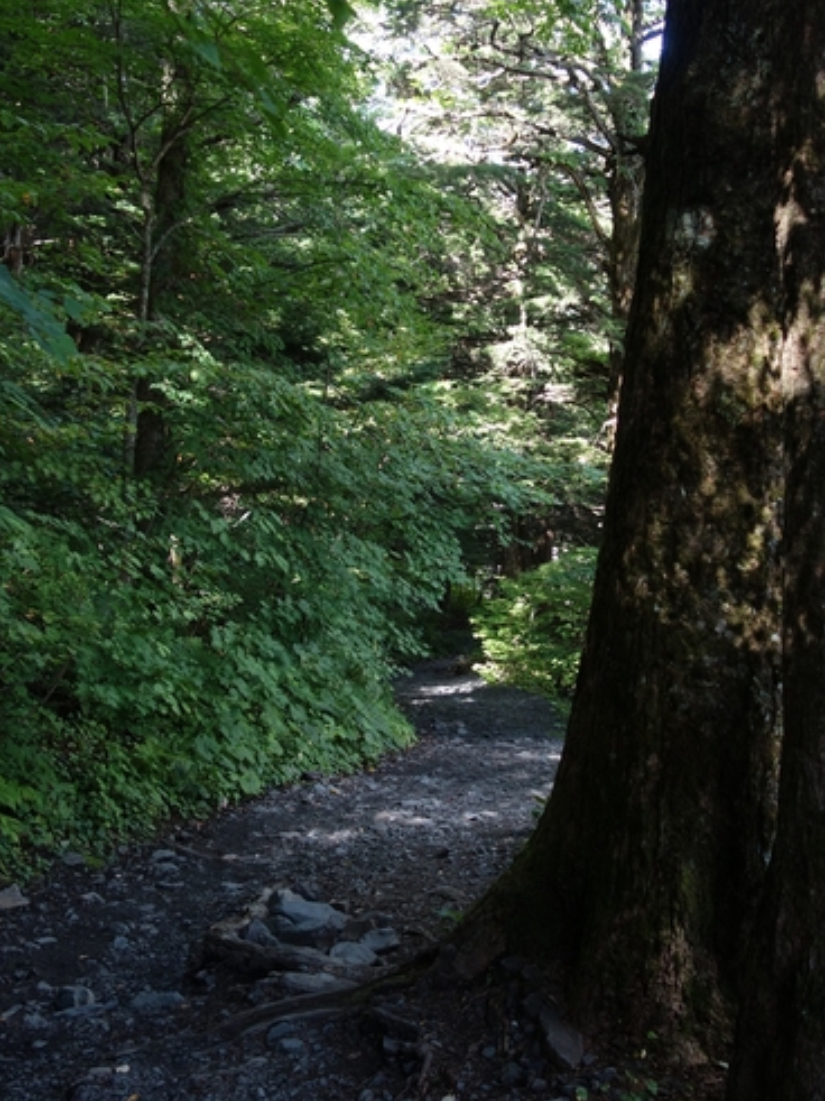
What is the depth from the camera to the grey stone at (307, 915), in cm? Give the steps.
Edges: (267, 905), (343, 931)
Actual size across the view: about 35.1 cm
Apparent size = sqrt((343 - 267)^2 + (931 - 905)^2) = 80 px
Focal length: about 1000 px
Depth = focal length * actual size / apparent size = 1000 * 35.1 / 80 = 438.8 cm
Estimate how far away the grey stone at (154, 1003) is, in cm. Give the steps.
Edges: (130, 1000), (185, 1003)
Actual size across the view: about 20.9 cm
Apparent size = sqrt((185 - 130)^2 + (1003 - 1000)^2) = 55 px
Depth = focal length * actual size / apparent size = 1000 * 20.9 / 55 = 380.0 cm
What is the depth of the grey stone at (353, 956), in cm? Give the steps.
Edges: (329, 950), (377, 957)
Actual size across the view: about 19.3 cm
Apparent size = sqrt((377 - 329)^2 + (957 - 950)^2) = 49 px
Depth = focal length * actual size / apparent size = 1000 * 19.3 / 49 = 393.9 cm
